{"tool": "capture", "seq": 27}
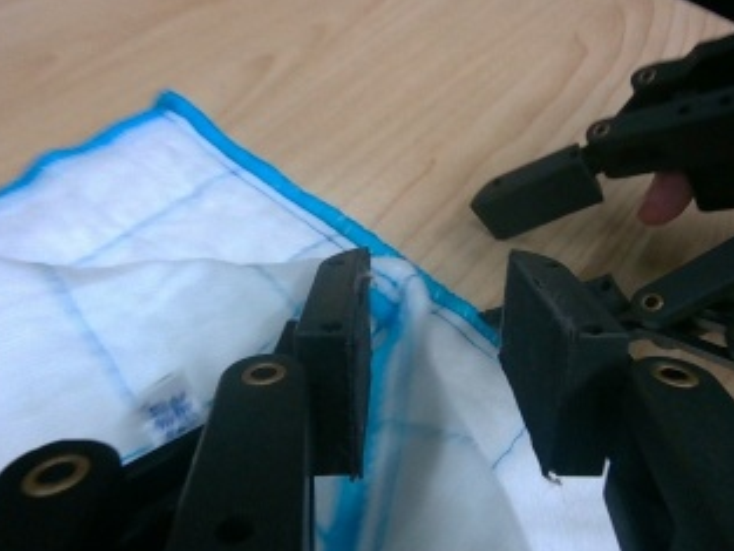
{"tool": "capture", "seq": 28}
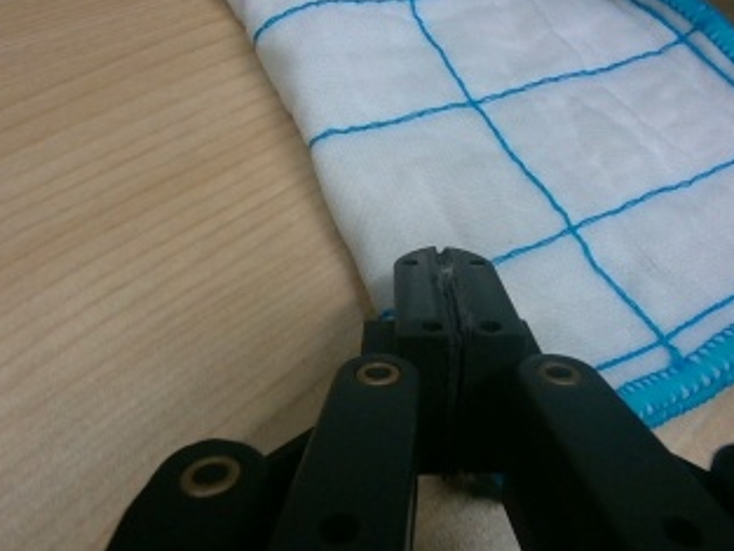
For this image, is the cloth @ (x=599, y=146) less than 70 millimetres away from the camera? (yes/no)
No.
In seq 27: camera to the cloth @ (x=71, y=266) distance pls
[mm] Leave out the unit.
169
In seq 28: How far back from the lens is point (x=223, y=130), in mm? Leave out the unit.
139
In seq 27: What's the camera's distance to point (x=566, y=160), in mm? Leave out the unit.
158
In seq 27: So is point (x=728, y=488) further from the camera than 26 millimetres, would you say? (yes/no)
Yes.
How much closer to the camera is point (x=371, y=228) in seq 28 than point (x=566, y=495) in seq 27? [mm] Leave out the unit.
22
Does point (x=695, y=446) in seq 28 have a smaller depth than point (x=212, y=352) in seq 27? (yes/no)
Yes.
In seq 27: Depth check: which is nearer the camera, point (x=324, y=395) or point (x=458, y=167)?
point (x=324, y=395)
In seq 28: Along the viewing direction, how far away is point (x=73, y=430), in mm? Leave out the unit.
98
